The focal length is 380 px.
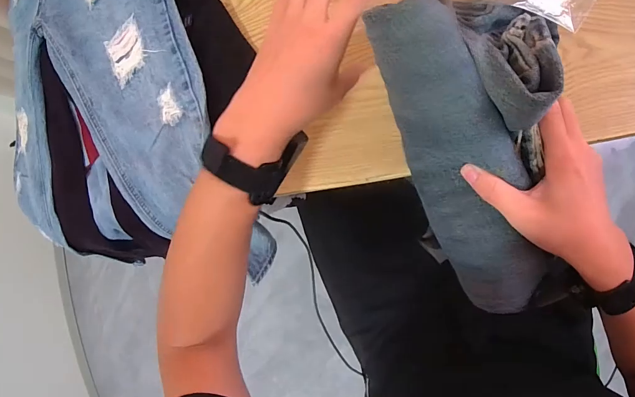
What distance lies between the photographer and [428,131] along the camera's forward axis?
25.8 cm

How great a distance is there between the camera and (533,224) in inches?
9.68

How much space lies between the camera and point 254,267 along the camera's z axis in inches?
22.91

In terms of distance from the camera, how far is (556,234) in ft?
0.78

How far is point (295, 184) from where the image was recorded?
42.7cm

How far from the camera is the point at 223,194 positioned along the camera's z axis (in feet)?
0.95

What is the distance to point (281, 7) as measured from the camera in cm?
28.9

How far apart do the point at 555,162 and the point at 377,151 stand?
19.1cm

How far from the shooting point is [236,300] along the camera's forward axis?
0.34m

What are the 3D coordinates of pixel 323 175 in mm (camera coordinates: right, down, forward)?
(6, -24, 413)

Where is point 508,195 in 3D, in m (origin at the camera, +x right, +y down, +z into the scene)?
(0.136, 0.000, 0.251)

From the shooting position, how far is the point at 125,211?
542mm

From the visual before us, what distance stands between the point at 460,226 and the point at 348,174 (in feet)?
0.47

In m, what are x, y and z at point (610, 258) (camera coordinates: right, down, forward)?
(0.219, 0.056, 0.229)
